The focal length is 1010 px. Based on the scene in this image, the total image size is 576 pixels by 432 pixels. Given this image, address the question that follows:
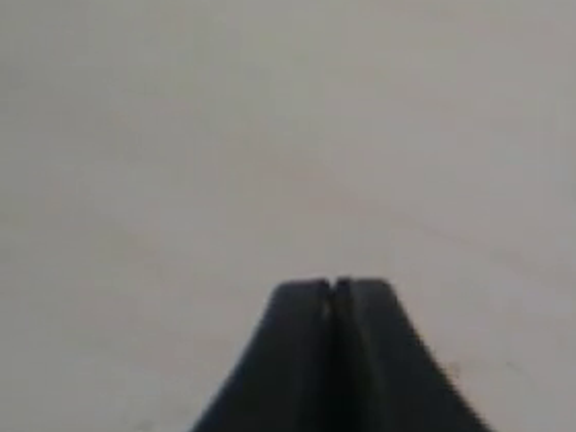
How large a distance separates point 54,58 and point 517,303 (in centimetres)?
21.5

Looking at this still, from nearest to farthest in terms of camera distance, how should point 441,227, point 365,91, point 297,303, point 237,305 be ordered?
point 297,303 < point 237,305 < point 441,227 < point 365,91

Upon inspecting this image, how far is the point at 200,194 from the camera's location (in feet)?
1.28

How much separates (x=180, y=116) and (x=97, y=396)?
13.1 cm

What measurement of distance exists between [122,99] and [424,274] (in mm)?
144

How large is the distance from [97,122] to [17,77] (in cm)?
4.2

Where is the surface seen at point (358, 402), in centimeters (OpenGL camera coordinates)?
(0.6, -1.6, -9.2)

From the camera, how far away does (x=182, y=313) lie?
0.35m

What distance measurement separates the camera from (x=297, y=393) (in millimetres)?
92

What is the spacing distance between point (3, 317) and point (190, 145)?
10.3 centimetres

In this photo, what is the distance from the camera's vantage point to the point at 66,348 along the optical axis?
1.118 ft

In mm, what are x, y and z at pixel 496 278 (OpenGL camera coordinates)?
(78, -23, -383)

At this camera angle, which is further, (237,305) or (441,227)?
(441,227)

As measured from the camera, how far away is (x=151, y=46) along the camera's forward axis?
1.456 ft

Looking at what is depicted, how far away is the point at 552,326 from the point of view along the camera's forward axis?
373 mm

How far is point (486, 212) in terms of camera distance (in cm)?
40.5

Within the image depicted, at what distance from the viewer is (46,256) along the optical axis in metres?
0.36

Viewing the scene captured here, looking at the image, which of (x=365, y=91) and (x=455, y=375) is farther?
(x=365, y=91)

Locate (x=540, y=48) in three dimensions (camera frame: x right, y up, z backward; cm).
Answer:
(12.2, 8.1, -48.0)

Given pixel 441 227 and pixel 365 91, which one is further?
pixel 365 91

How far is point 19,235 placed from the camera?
36.8cm

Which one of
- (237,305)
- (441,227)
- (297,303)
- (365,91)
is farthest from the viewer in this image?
(365,91)

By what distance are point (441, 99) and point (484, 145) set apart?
31mm
